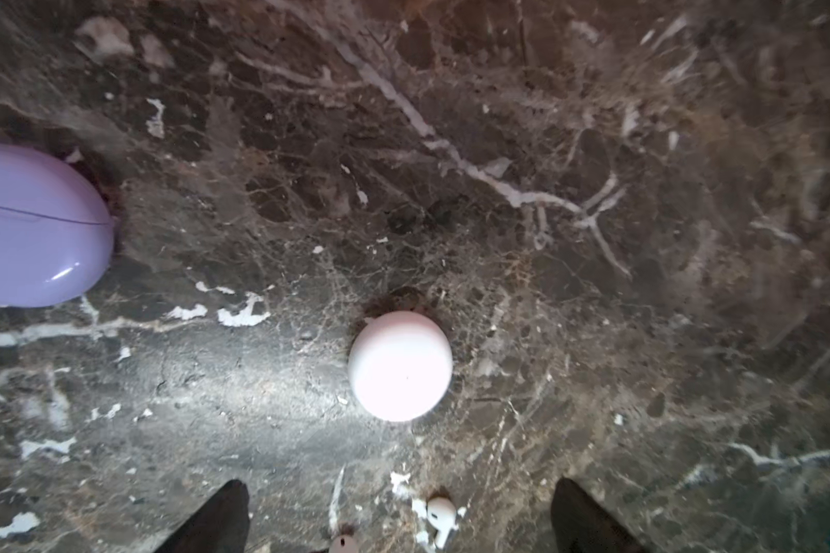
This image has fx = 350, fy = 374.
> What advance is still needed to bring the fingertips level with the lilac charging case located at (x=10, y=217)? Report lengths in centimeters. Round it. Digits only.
5
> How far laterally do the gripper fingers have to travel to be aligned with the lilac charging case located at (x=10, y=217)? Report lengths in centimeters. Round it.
12 to the left
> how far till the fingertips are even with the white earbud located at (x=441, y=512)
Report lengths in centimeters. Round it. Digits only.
6
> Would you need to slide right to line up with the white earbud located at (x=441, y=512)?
yes
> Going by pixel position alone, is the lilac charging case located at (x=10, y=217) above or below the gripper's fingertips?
above
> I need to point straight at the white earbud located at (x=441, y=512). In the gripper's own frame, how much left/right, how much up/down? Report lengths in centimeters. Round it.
3 to the right, then 10 down
